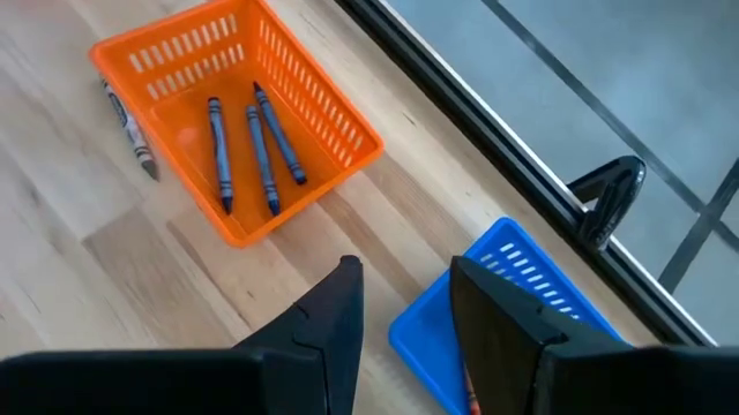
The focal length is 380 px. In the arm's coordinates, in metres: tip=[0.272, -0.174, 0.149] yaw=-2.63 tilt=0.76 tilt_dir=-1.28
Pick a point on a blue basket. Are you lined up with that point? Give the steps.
Blue basket: at (554, 277)
Going straight down, the gripper lands at: (344, 318)
Gap right in the picture ~ 0.131 m
Gap up in the picture ~ 0.024 m
Picture right, in the arm's axes = (cos(yaw), sin(yaw)) = (cos(-2.63), sin(-2.63)) = (-0.872, -0.490)
Picture up, in the arm's axes = (-sin(yaw), cos(yaw)) = (0.490, -0.872)
Move = gap right * picture right + gap up * picture up = 0.131 * (-0.872, -0.490) + 0.024 * (0.490, -0.872) = (-0.102, -0.085) m
Target = tip + move = (0.272, -0.174) + (-0.102, -0.085) = (0.170, -0.259) m
Length of the move = sqrt((-0.102)**2 + (-0.085)**2) = 0.133 m
Lined up (within 0.02 m)? 0.133 >= 0.02, so no
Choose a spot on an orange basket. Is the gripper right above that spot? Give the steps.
Orange basket: at (231, 104)
Going straight down, the gripper lands at: (344, 318)
Gap right in the picture ~ -0.095 m
Gap up in the picture ~ 0.154 m
Picture right, in the arm's axes = (cos(yaw), sin(yaw)) = (cos(-2.63), sin(-2.63)) = (-0.872, -0.490)
Picture up, in the arm's axes = (-sin(yaw), cos(yaw)) = (0.490, -0.872)
Move = gap right * picture right + gap up * picture up = -0.095 * (-0.872, -0.490) + 0.154 * (0.490, -0.872) = (0.158, -0.088) m
Target = tip + move = (0.272, -0.174) + (0.158, -0.088) = (0.430, -0.262) m
Length of the move = sqrt(0.158**2 + (-0.088)**2) = 0.181 m
Lined up (within 0.02 m)? 0.181 >= 0.02, so no
